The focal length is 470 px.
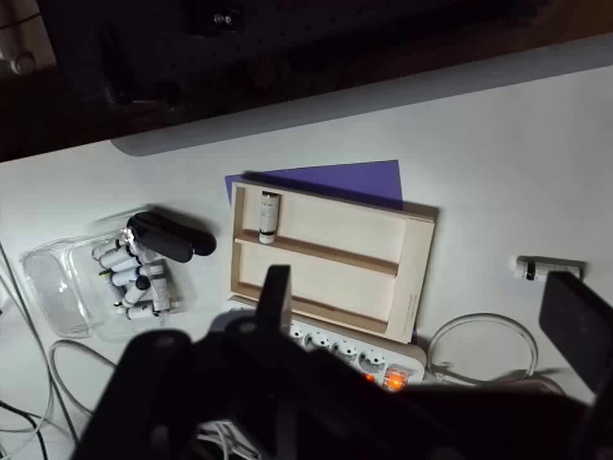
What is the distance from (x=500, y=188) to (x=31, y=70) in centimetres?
160.2

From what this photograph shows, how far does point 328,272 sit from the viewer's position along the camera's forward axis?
68.4cm

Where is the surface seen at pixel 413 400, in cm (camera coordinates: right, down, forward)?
(2.0, 3.2, 8.8)

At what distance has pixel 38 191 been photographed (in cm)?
82.6

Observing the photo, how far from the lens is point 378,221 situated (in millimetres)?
637

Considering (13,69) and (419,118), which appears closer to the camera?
(419,118)

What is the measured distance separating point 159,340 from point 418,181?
53.9 centimetres

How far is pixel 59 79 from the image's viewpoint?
1.579 metres

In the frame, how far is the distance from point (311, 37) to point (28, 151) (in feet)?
4.733

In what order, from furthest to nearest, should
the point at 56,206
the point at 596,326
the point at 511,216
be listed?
1. the point at 56,206
2. the point at 511,216
3. the point at 596,326

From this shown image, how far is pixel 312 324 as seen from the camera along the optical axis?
0.683 metres

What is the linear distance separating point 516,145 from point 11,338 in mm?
983

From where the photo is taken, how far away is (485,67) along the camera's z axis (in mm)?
554

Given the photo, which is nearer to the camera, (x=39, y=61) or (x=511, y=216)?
(x=511, y=216)

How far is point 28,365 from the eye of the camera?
972 mm

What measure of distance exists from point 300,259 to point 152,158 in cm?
27.7

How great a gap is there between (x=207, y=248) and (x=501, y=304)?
436 millimetres

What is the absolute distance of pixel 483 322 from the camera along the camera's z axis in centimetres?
63.6

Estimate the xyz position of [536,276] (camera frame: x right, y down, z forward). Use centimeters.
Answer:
(29.0, 5.8, 57.6)

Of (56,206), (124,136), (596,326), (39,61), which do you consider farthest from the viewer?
(39,61)

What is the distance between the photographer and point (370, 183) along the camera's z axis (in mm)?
629

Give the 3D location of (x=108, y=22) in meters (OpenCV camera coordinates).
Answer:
(-0.289, -0.303, 0.705)

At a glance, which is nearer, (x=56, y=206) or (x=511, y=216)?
(x=511, y=216)
